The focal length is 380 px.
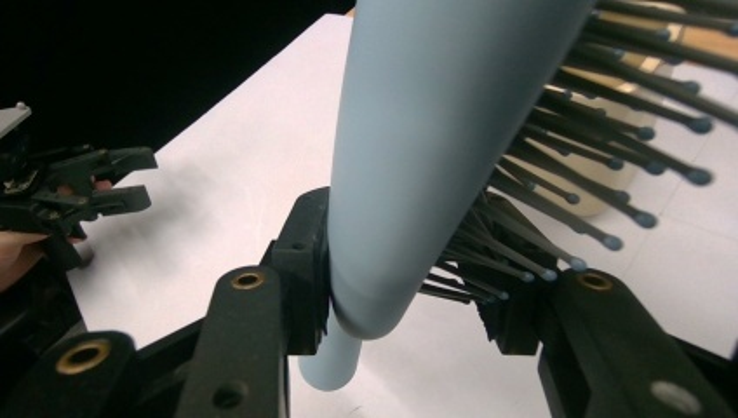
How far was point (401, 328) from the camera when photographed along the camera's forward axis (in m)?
0.256

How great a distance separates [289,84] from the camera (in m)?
0.499

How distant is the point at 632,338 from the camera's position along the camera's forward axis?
0.058 meters

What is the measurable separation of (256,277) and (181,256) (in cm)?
33.7

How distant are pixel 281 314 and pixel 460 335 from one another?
200mm

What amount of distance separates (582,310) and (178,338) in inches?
2.79

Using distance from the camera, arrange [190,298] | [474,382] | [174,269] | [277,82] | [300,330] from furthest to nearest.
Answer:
[277,82] → [174,269] → [190,298] → [474,382] → [300,330]

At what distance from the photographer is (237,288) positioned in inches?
2.75

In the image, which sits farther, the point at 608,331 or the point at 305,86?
the point at 305,86

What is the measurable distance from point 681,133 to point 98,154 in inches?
19.81

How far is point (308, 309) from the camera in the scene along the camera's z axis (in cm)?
7.9

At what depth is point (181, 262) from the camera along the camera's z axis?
14.29 inches

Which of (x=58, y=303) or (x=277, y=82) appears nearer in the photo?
(x=58, y=303)

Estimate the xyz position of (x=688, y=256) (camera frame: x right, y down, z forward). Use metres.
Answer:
(0.192, 0.029, 0.225)

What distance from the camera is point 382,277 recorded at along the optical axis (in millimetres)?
73

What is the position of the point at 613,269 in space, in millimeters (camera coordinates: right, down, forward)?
(153, 38, 234)

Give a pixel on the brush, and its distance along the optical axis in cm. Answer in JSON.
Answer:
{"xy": [436, 131], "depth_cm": 4.9}

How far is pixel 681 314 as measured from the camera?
20.9 centimetres
